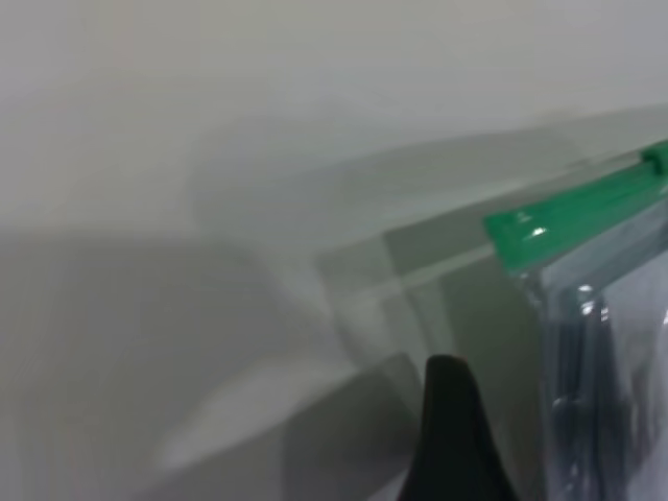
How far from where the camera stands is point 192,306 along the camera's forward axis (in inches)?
4.64

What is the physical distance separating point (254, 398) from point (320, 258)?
0.104ft

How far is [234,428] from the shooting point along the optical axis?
0.392 ft

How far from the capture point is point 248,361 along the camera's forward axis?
0.122 meters

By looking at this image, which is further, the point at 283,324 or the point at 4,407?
the point at 283,324

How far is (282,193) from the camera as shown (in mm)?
131

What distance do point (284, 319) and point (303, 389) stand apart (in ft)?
0.048

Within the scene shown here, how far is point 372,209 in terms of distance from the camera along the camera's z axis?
0.142 m

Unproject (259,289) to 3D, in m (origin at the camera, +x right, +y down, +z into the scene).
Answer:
(-0.016, 0.006, 0.125)

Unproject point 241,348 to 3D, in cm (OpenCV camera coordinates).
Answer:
(-1.9, 1.7, 12.1)

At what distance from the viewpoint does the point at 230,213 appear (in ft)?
0.407

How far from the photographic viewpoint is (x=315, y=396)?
129 millimetres

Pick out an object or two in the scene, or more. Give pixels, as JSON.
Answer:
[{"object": "bag", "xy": [515, 228]}]

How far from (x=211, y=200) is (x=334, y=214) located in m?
0.027

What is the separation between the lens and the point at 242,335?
122mm
